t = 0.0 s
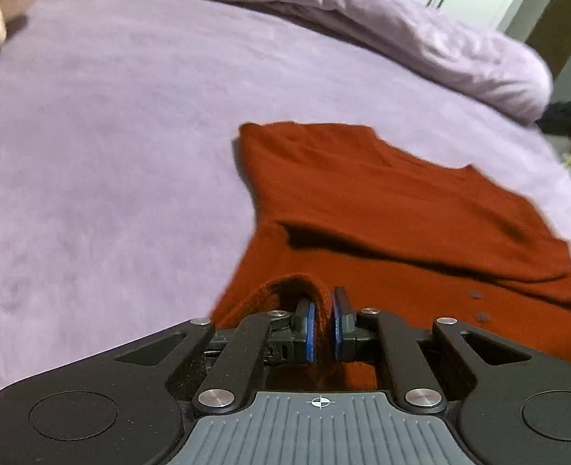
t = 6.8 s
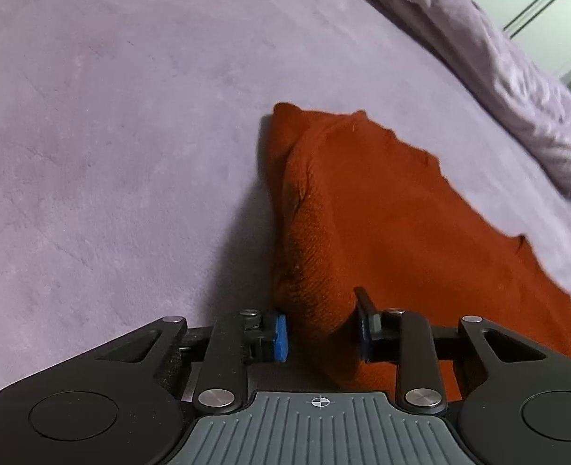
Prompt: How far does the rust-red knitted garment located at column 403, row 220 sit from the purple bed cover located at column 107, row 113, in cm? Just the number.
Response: 20.8

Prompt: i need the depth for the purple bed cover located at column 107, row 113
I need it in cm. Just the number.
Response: 17.6

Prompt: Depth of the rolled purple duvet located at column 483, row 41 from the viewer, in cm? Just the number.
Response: 57.1

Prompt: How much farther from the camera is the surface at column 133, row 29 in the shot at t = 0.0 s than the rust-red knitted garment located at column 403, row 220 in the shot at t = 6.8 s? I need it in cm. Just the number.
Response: 24.8

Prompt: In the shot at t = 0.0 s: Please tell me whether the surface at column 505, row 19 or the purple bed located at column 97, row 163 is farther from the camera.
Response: surface at column 505, row 19

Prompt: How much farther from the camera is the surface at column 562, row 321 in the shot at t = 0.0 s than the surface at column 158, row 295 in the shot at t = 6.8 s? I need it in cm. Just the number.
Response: 16.5

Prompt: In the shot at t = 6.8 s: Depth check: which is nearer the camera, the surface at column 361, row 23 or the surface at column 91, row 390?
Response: surface at column 91, row 390

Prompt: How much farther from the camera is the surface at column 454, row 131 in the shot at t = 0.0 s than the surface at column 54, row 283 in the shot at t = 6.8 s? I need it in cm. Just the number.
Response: 46.5

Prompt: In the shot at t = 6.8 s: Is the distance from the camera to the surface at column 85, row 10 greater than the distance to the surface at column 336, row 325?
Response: Yes.

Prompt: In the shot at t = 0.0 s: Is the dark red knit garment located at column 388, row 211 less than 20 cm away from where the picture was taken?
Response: No.

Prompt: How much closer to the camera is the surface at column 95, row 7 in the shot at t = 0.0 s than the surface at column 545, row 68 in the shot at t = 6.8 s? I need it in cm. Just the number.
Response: 96.8

